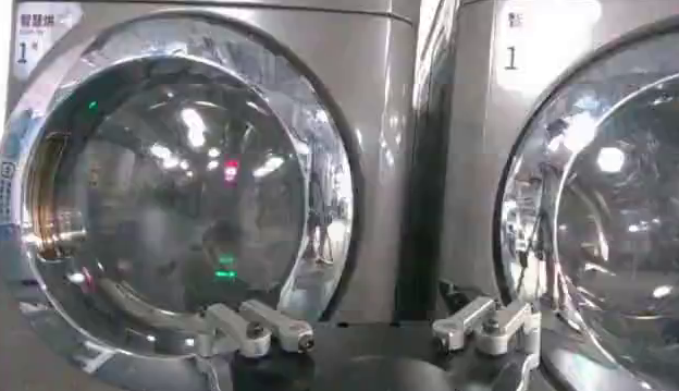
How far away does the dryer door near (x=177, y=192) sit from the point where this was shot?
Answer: 599 millimetres
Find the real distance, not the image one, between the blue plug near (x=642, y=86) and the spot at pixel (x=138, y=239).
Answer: Not in frame
